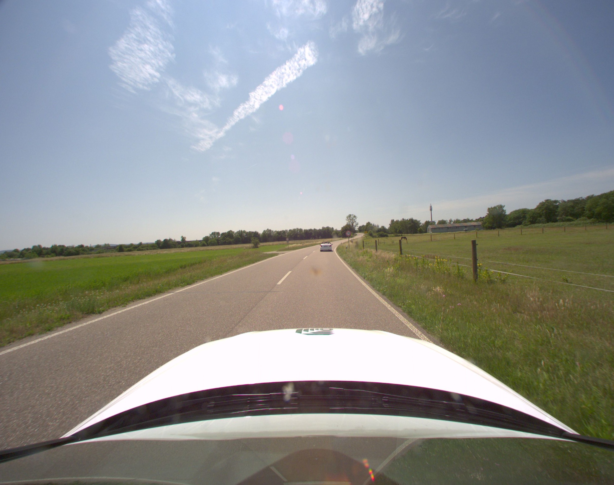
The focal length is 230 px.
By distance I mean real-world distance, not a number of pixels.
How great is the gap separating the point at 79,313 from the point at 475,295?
904 centimetres

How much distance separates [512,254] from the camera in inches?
661

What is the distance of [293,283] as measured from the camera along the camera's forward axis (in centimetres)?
860

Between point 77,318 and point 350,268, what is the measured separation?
1086 centimetres

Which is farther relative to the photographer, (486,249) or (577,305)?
(486,249)

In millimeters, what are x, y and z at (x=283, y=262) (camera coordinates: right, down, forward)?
(-2169, 1613, 17861)

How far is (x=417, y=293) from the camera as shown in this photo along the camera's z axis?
550 cm

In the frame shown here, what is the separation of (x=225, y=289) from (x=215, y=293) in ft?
2.07

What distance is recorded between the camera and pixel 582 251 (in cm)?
1568

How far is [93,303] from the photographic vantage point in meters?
5.30

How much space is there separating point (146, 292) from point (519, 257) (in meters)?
19.3

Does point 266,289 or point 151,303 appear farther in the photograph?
point 266,289

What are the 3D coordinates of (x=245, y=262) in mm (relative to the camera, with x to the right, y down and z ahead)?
(-4999, 1566, 17325)

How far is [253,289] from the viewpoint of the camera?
304 inches

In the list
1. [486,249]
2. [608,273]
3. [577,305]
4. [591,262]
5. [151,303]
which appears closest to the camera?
[577,305]

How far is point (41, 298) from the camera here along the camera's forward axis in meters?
9.98

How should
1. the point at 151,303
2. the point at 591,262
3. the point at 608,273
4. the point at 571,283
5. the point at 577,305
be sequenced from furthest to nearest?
1. the point at 591,262
2. the point at 608,273
3. the point at 571,283
4. the point at 151,303
5. the point at 577,305

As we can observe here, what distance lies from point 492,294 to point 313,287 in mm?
4877

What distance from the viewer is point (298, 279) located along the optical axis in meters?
9.43

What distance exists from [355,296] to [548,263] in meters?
11.6

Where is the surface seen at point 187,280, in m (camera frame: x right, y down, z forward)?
(-5.03, 1.60, 9.31)

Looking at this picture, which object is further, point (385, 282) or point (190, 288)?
point (190, 288)

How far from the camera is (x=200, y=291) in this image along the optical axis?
24.7ft
